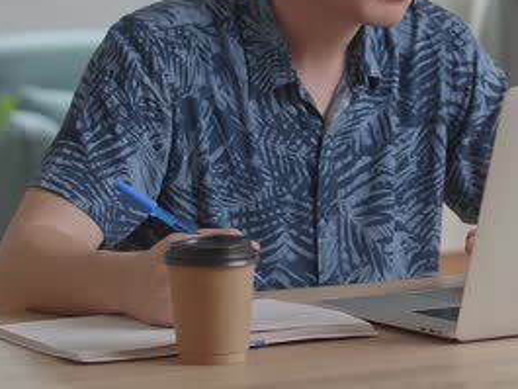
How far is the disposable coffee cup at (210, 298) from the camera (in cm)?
208.6
